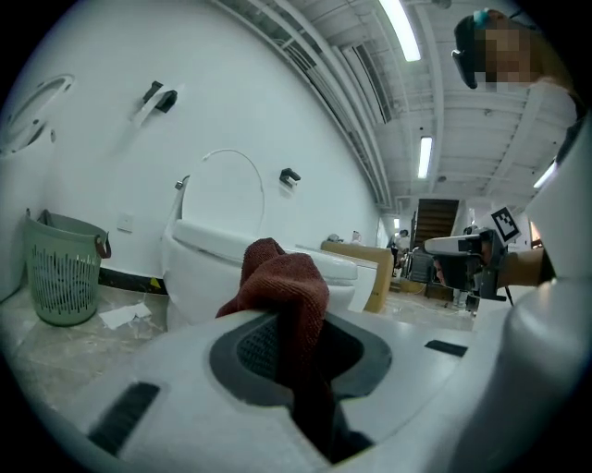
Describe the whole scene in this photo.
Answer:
A wide-angle view shows a large indoor room with white walls, a pale ceiling with pipes and bright strip lights, and bathroom fixtures along the left wall. A gripper in the foreground is holding a soft, dark red item. On the right, a person whose face is blurred is holding another device, and the room stretches away behind them.
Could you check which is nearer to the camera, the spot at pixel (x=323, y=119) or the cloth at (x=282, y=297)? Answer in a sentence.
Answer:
The cloth at (x=282, y=297) is in front.
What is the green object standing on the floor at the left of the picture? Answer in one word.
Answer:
Basket
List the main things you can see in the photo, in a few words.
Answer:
Toilet, red cloth, green basket, gripper, paper on the floor, ceiling lights, person
